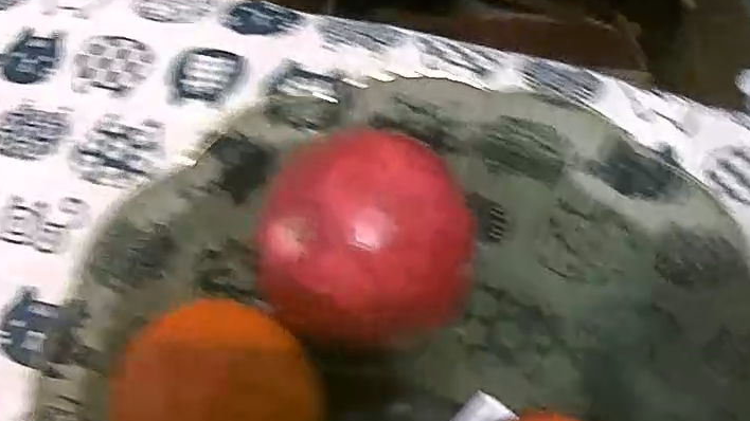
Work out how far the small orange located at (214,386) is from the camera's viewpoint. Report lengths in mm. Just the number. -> 172
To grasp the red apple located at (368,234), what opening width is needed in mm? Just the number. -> 68
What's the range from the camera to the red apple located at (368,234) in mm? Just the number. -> 187
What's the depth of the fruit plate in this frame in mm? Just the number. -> 255
